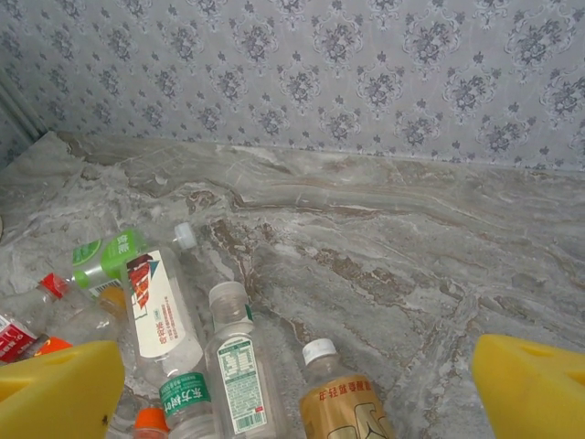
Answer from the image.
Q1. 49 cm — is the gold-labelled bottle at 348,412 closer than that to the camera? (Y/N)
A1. Y.

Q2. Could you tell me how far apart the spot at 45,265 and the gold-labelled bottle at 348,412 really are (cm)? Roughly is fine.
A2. 45 cm.

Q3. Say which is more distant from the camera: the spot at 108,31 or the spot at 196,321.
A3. The spot at 108,31.

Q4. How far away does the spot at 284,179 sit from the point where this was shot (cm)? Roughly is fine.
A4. 54 cm.

